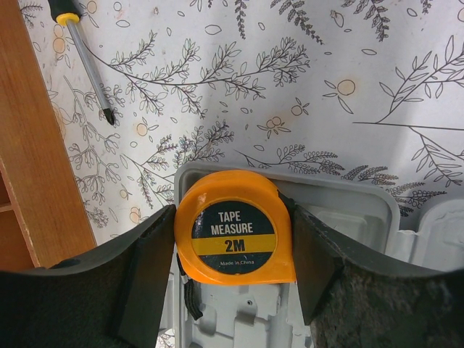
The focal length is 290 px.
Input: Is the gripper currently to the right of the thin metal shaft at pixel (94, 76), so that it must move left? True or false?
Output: True.
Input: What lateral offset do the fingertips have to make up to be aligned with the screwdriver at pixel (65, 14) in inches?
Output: left 4.4
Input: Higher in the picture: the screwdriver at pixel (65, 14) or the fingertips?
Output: The screwdriver at pixel (65, 14).
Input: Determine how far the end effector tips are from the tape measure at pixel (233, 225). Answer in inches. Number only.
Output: 0.6
